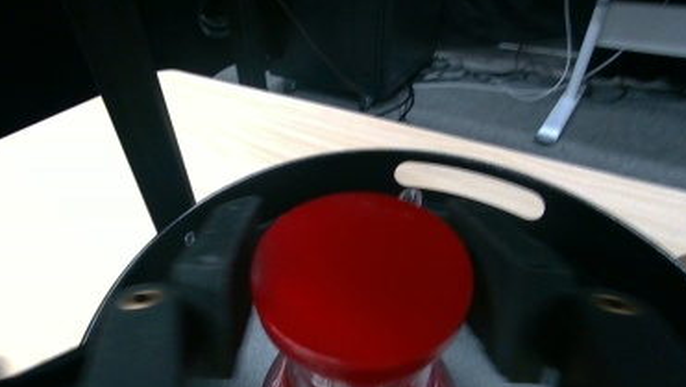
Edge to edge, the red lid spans 3.9 centimetres.
